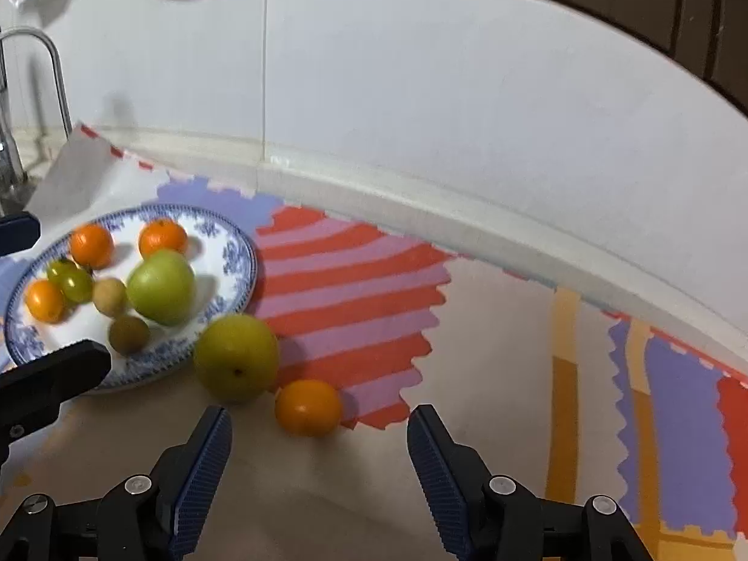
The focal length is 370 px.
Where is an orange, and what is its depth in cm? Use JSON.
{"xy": [308, 407], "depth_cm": 18.5}
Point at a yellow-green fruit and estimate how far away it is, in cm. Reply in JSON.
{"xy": [234, 355], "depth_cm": 18.6}
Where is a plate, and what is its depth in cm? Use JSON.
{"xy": [221, 254], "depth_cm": 29.7}
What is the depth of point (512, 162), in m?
0.256
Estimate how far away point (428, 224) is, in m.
0.313
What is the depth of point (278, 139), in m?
0.340
